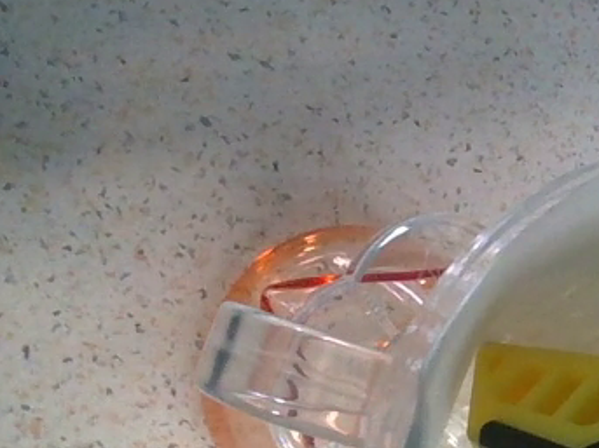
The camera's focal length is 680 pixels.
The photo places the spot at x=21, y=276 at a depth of 22.9 cm.
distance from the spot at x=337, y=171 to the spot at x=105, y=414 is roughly 11.8 cm
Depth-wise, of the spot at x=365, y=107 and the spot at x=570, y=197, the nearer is the spot at x=570, y=197.
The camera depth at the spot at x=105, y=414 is 23.3 cm.
